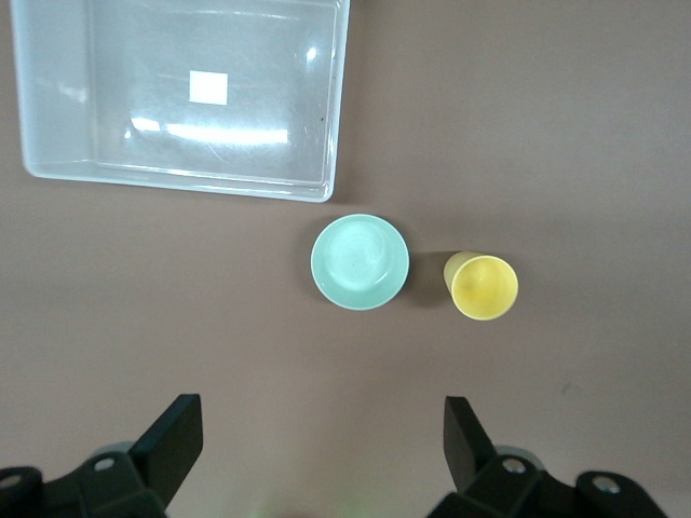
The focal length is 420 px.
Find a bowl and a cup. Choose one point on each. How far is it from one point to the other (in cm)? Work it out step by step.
Bowl: pixel (360, 261), depth ≈ 55.3 cm
Cup: pixel (483, 285), depth ≈ 54.2 cm
Gap across the image ≈ 16.2 cm
Depth gap = 55.3 - 54.2 = 1.1 cm
Straight-line distance = √(gap across the image² + depth gap²) = √(16.2² + 1.1²) = 16.2 cm
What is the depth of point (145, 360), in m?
0.579
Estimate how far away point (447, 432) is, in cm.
14.7
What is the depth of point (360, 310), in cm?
57.0
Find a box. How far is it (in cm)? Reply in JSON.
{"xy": [66, 162], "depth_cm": 48.4}
